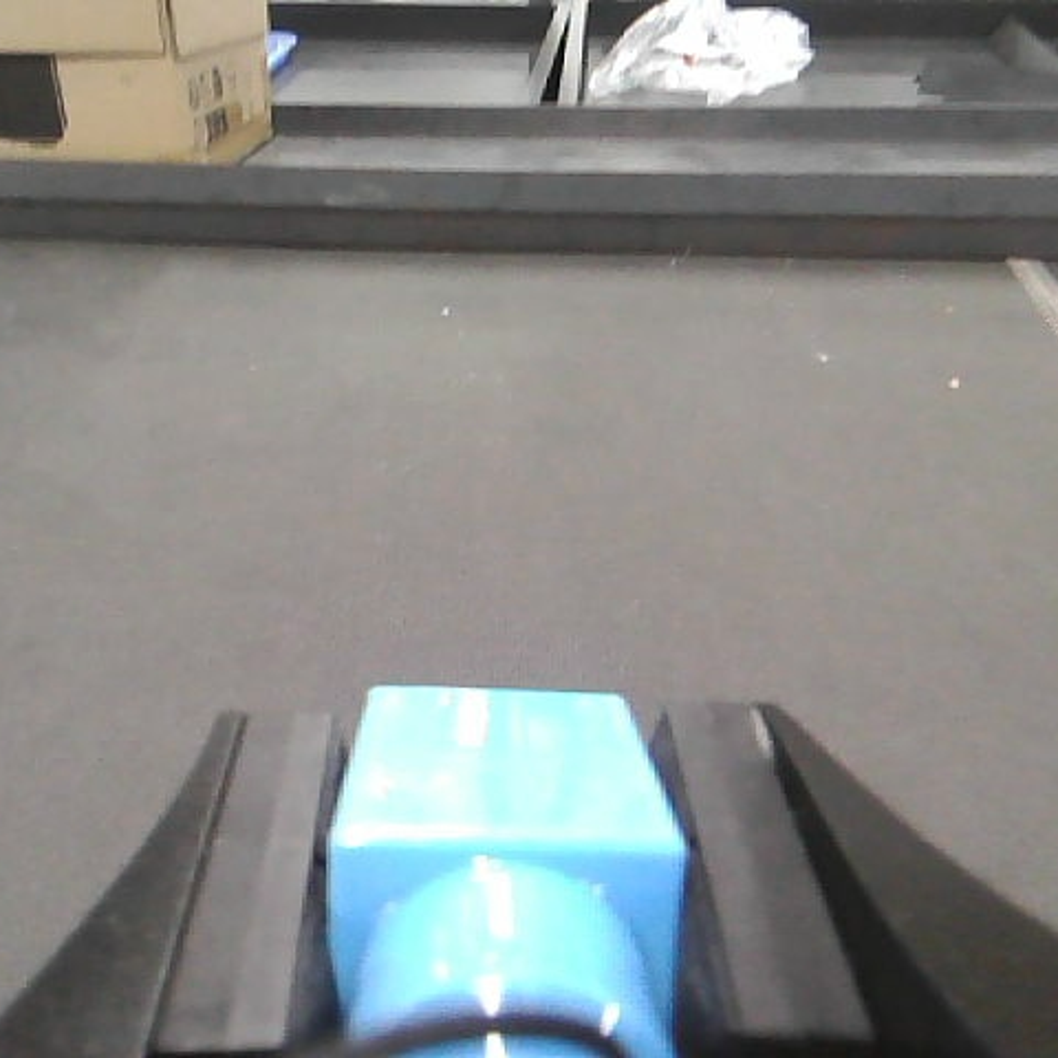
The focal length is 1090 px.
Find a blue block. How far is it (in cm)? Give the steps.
Pixel: (516, 787)
Endpoints: (329, 855), (684, 858)
Apparent size = √((684 - 329)² + (858 - 855)²) = 355 px
True size ≈ 2.9 cm
Distance from the camera = focal length · true size / apparent size = 1090 · 2.9 / 355 = 8.9 cm
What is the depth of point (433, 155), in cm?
112.4
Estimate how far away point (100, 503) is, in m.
0.707
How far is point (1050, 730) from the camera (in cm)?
54.0
